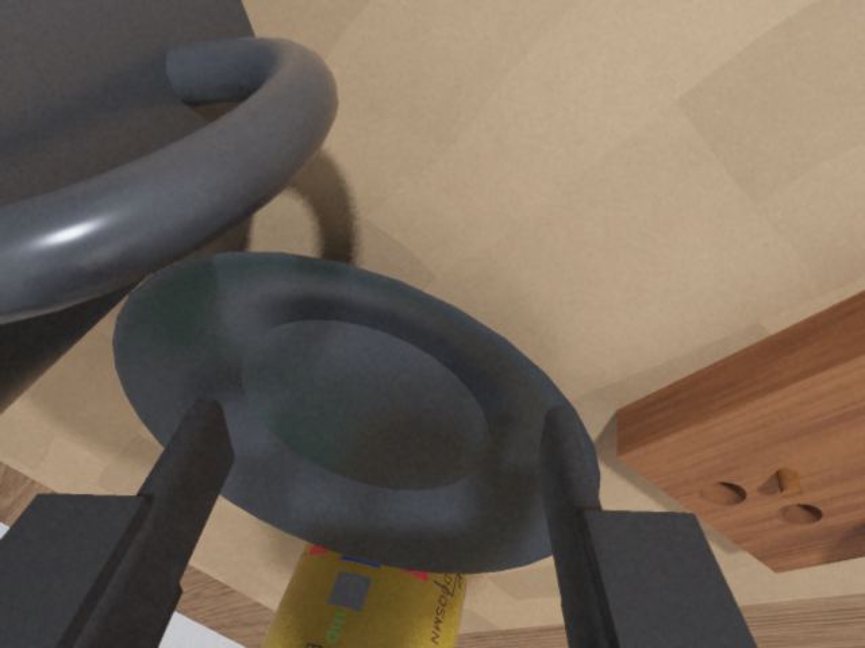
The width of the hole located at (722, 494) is 1 cm.
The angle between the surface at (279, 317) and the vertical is 64°.
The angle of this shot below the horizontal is 45°.
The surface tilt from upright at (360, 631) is 1°.
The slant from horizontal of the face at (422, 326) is 27°.
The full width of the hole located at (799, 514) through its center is 1 cm.
